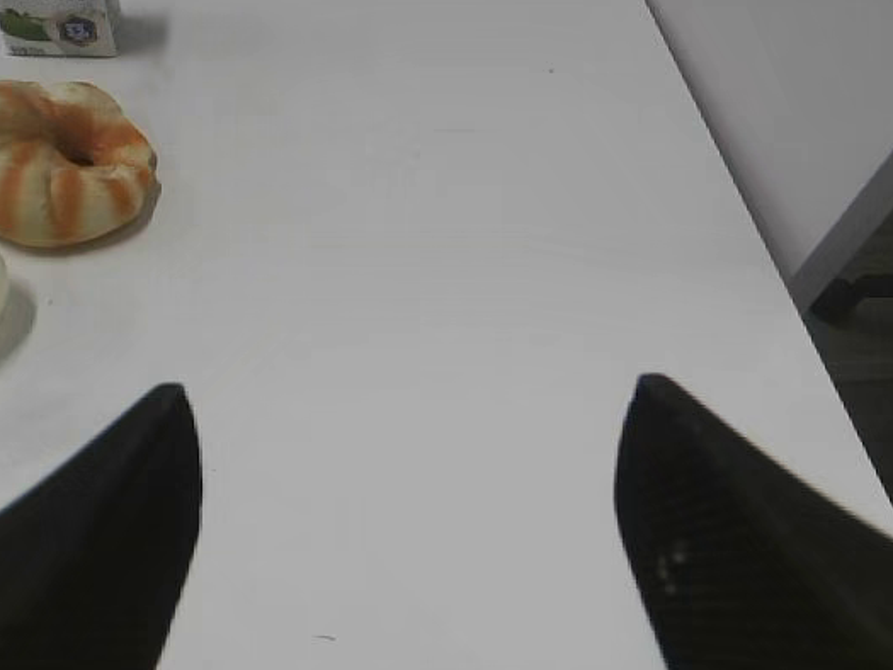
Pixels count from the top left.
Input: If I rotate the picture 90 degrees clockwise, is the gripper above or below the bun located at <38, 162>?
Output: below
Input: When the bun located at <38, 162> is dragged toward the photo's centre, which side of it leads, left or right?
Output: right
